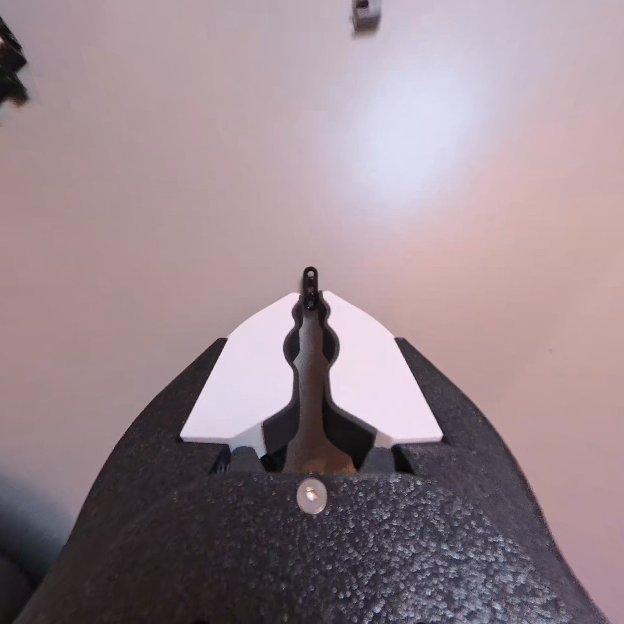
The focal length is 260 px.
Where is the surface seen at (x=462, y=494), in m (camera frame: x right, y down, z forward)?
(0.031, 0.037, 0.053)

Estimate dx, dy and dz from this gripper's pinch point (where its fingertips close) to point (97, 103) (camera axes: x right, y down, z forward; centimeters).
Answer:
(-12.1, -11.0, 0.4)

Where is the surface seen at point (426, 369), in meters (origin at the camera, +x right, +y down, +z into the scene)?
(0.036, 0.018, 0.082)

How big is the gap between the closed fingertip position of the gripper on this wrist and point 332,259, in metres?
0.025

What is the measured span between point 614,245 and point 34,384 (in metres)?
0.341

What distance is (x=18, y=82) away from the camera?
14.2 cm

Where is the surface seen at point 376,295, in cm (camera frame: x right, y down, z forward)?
(3.6, -0.9, 14.8)

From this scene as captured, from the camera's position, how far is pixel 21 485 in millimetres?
164

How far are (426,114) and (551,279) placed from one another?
4.40 inches

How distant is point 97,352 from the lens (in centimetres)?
15.8

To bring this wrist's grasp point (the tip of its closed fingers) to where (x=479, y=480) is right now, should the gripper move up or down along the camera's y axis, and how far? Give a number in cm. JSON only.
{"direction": "down", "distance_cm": 4.4}

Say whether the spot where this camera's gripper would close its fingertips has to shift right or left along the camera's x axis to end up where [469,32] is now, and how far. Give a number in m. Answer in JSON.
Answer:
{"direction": "right", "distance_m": 0.082}

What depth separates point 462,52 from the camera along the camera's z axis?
0.137 metres

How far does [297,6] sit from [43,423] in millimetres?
282

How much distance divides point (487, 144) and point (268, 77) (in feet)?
0.406

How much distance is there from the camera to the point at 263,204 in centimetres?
14.8

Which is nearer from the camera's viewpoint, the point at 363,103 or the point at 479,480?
the point at 479,480

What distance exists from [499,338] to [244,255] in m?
0.151

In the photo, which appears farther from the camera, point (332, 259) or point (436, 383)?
point (332, 259)

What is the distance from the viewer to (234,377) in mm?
79

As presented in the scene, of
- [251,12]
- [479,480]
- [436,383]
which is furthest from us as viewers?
[251,12]

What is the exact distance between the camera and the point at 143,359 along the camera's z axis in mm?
157

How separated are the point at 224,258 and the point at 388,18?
15.4cm

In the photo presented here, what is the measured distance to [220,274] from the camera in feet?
0.497

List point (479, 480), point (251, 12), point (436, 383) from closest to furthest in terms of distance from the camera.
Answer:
point (479, 480) → point (436, 383) → point (251, 12)

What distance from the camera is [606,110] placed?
0.136 metres

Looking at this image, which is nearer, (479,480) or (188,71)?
(479,480)
